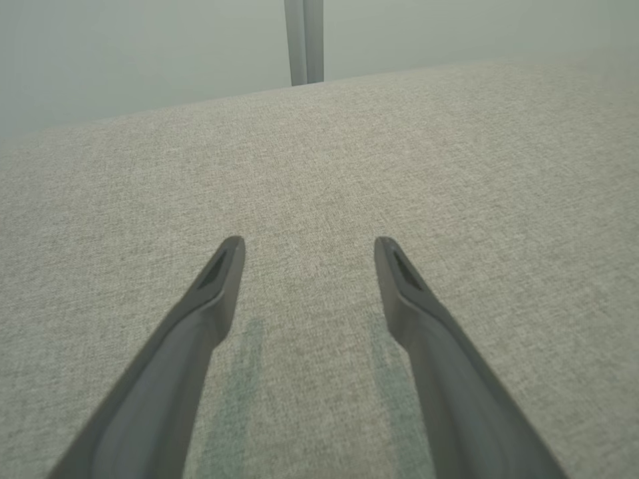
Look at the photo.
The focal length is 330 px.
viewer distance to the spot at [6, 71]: 41 centimeters
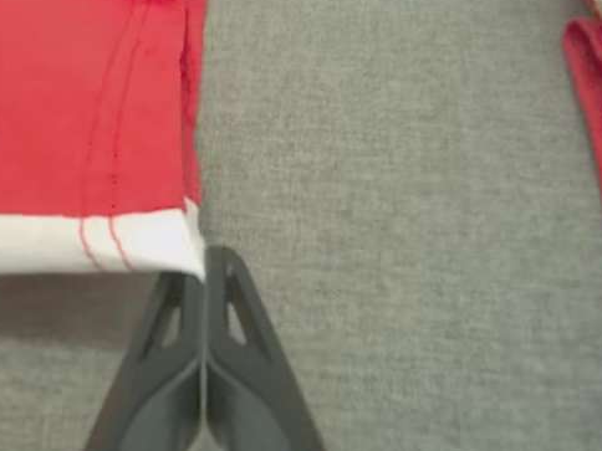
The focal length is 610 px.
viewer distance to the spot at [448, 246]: 14 centimeters
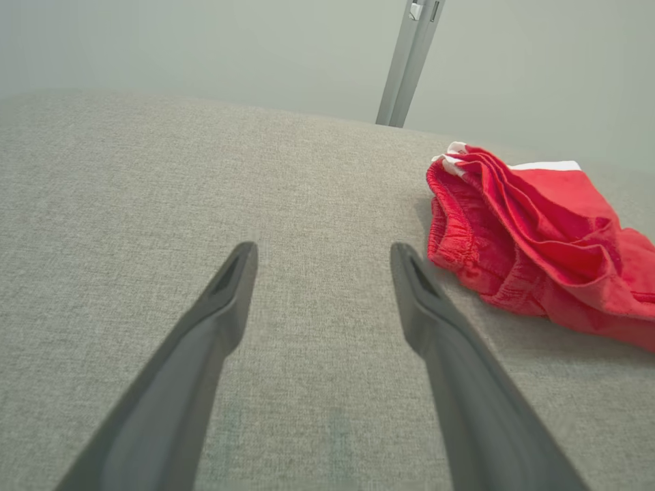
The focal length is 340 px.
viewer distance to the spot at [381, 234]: 24 centimeters
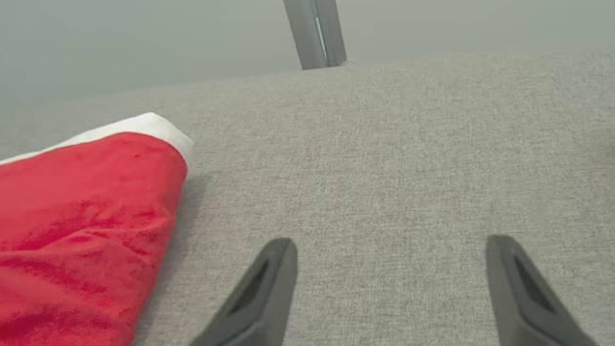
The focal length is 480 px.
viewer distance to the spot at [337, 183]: 25 centimeters
